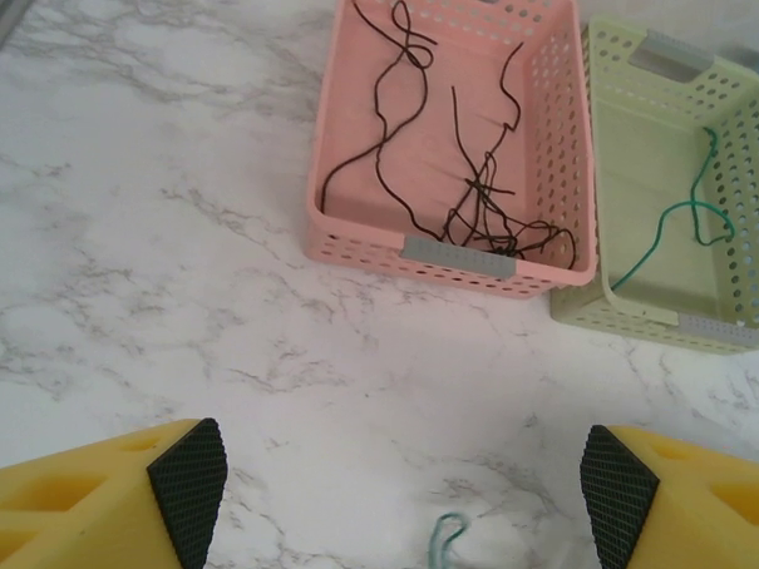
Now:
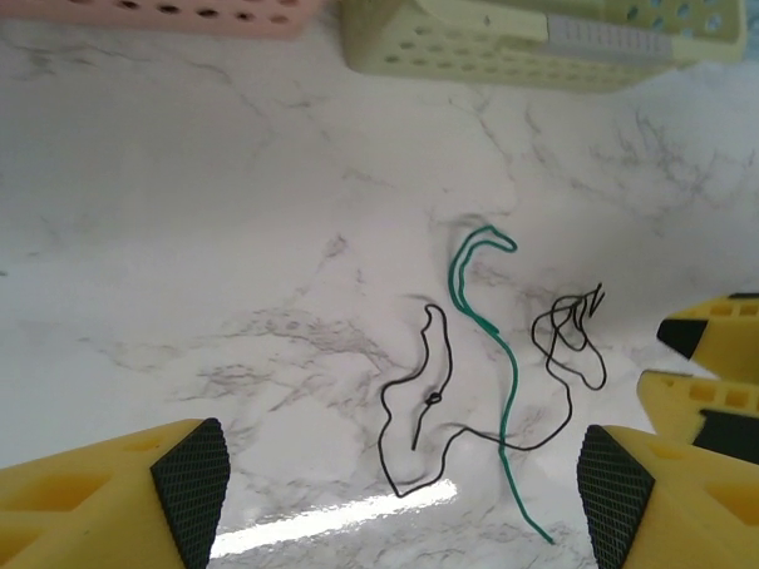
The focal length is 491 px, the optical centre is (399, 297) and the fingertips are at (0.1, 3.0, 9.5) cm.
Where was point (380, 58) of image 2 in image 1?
[574, 317]
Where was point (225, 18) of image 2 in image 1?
[497, 288]
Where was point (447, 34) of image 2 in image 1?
[617, 313]
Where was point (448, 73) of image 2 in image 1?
[611, 329]
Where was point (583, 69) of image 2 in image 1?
[702, 340]
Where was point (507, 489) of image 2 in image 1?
out of view
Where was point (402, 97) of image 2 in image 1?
[580, 338]
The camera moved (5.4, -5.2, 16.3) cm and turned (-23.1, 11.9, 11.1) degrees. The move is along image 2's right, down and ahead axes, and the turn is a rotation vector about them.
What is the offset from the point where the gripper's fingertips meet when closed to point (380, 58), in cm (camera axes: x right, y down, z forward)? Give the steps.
Match in image 1: (574, 317)
Lens distortion: small
Corrected for the turn = (574, 317) rotated by (23.1, -11.9, -11.1) degrees = (455, 89)
Disparity in x = 455 - 380 = 75 px
Pixels from centre = 455 - 399 = 56 px
Depth = (focal length · move right - pixels from centre · move ahead) / disparity = (491 · 5.4 - 56 · 16.3) / 75 = (2651.4 - 912.8) / 75 = 1738.6 / 75 = 23.2 cm
Right of the camera = (x - centre x) · depth / focal length = (380 - 399) · 23.2 / 491 = -0.9 cm
Down from the camera = (y - centre y) · depth / focal length = (58 - 297) · 23.2 / 491 = -11.3 cm
Offset = (right, down, depth) - fingertips = (-0.9, -11.3, 23.2) - (0.1, 3.0, 9.5) = (-1.0, -14.3, 13.7) cm
Between the fingers? no
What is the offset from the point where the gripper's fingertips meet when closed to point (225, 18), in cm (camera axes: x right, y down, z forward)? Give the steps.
Match in image 1: (497, 288)
Lens distortion: small
Corrected for the turn = (497, 288) rotated by (23.1, -11.9, -11.1) degrees = (373, 69)
Disparity in x = 373 - 225 = 148 px
Pixels from centre = 373 - 399 = -26 px
Depth = (focal length · move right - pixels from centre · move ahead) / disparity = (491 · 5.4 - (-26) · 16.3) / 148 = (2651.4 - (-423.8)) / 148 = 3075.2 / 148 = 20.8 cm
Right of the camera ≈ -7.4 cm
Down from the camera ≈ -12.0 cm
Offset = (right, down, depth) - fingertips = (-7.4, -12.0, 20.8) - (0.1, 3.0, 9.5) = (-7.5, -15.0, 11.3) cm
Between the fingers? no
